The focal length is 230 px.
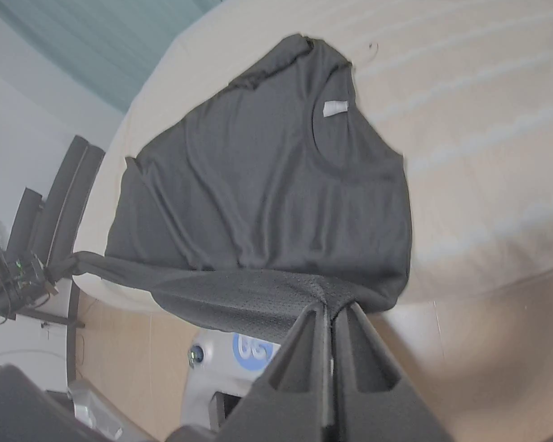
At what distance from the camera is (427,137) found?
176 millimetres

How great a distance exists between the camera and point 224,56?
522mm

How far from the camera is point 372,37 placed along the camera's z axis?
0.825ft

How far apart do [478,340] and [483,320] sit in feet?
0.16

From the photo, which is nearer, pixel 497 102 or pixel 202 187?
pixel 497 102

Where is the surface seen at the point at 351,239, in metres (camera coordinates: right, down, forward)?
(0.063, 0.017, 0.192)

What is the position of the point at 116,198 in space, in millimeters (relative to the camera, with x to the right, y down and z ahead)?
(-446, -47, 600)

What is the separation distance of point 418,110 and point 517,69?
127 millimetres

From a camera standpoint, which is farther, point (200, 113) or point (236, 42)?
point (236, 42)

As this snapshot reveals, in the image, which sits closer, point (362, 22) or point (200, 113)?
point (362, 22)

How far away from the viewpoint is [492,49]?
143 millimetres

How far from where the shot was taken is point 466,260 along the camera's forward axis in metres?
0.15

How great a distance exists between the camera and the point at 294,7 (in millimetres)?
428

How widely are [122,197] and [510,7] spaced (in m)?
0.83

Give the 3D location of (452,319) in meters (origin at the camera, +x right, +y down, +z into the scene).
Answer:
(0.391, 0.246, 0.430)

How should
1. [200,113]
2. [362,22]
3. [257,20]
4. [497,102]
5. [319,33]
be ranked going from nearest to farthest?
[497,102]
[362,22]
[319,33]
[200,113]
[257,20]

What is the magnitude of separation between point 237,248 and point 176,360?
92.3 centimetres

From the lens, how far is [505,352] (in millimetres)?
331

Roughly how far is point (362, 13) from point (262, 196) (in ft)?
1.18

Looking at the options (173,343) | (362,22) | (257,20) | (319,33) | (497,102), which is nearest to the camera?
(497,102)

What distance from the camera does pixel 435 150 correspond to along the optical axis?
16.8cm

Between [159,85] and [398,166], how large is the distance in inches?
38.86

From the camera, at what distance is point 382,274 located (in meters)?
0.18
